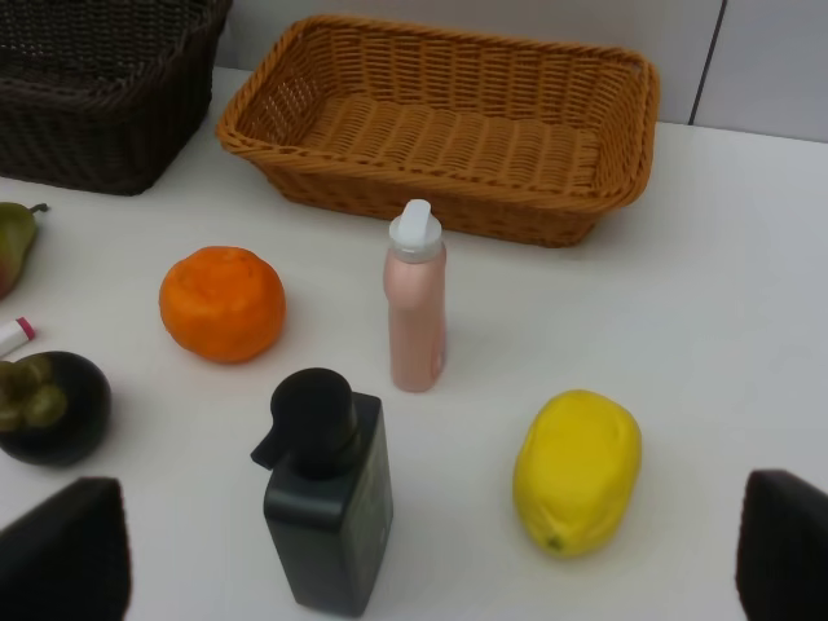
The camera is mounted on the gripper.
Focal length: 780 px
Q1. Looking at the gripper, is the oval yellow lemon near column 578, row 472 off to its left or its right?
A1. The oval yellow lemon near column 578, row 472? right.

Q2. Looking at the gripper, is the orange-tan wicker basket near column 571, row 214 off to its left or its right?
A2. The orange-tan wicker basket near column 571, row 214? right.

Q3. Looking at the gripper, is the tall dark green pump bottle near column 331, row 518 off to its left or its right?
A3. The tall dark green pump bottle near column 331, row 518? left.

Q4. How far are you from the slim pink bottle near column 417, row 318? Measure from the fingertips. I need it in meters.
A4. Something like 0.303 meters.

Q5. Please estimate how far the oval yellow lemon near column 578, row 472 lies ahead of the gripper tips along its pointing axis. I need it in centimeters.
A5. Still 21.4 centimeters.

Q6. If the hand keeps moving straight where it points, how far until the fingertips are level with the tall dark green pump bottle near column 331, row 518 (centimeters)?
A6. 15.2 centimeters in the pointing direction.

